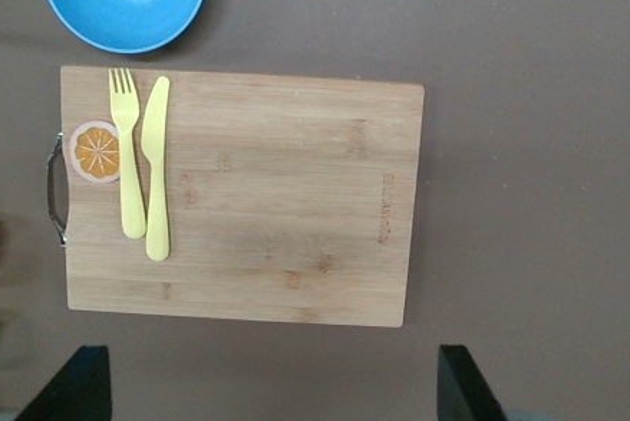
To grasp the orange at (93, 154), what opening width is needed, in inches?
~1.8 in
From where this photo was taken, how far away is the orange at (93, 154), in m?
~0.508 m
